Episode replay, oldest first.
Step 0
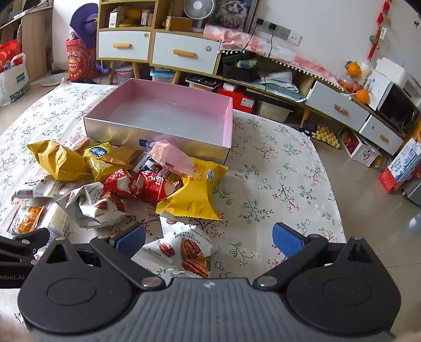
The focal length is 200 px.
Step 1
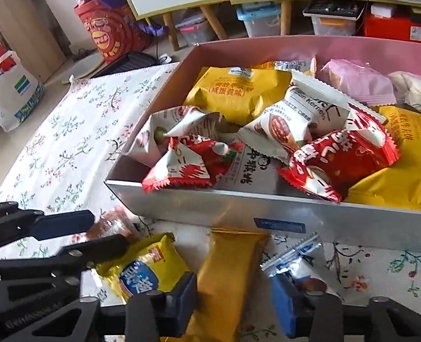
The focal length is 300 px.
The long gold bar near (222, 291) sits 15 centimetres from the camera.
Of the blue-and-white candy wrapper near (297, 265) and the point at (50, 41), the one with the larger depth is the point at (50, 41).
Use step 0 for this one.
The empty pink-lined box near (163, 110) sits 40 centimetres from the camera.
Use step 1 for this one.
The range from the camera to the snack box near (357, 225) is 15 centimetres.
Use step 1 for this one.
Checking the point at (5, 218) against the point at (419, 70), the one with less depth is the point at (5, 218).
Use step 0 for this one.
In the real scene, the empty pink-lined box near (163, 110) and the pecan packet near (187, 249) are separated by 33 centimetres, point to point.
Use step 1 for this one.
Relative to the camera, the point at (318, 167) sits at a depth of 16 centimetres.
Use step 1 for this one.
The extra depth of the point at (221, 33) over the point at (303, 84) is 85 centimetres.
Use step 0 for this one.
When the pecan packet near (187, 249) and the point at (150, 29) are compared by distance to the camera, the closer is the pecan packet near (187, 249).
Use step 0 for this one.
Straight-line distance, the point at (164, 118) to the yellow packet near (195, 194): 23 centimetres.
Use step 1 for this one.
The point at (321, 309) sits 8 centimetres from the camera.
